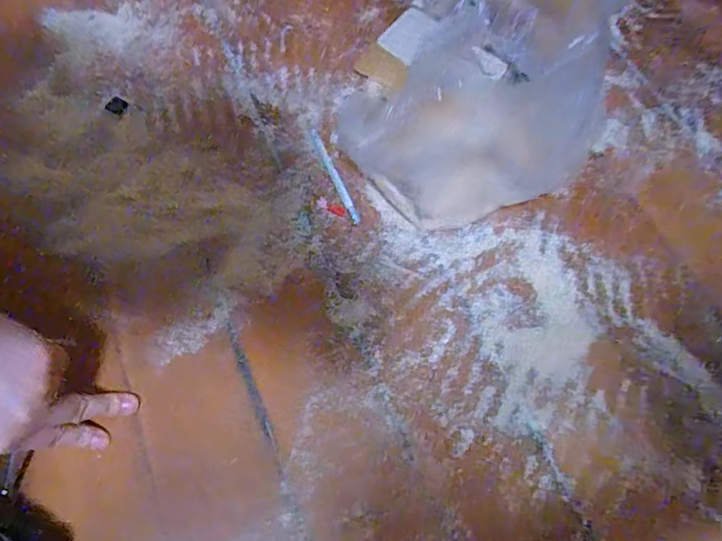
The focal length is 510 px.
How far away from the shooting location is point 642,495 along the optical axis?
384mm

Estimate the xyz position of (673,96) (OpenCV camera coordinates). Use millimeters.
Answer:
(298, -169, 556)

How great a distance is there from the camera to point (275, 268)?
0.42 m

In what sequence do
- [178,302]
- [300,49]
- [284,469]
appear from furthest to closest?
1. [300,49]
2. [178,302]
3. [284,469]

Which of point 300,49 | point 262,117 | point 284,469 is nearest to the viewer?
point 284,469

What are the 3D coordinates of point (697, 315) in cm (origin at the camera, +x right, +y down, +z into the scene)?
(26.4, 3.7, 45.3)

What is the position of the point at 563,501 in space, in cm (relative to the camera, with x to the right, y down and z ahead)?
(13.8, 16.2, 37.4)

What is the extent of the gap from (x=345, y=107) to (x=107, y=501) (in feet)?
1.29

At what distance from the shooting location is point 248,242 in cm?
42.9

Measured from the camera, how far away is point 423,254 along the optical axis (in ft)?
1.43

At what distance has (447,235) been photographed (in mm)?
447

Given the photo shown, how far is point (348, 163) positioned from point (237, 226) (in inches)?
4.56

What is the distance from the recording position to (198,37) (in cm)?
51.7

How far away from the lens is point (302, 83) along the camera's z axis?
510 millimetres

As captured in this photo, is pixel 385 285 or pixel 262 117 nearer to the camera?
pixel 385 285

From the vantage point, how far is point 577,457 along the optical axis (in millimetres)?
387

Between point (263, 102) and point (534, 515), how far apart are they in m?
0.42

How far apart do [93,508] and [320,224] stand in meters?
0.28

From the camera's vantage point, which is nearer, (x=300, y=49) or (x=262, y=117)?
(x=262, y=117)

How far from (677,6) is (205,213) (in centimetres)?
53.8

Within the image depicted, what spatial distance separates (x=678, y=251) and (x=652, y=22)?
0.27 m

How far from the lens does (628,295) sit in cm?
45.0

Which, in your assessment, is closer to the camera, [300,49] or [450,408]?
[450,408]
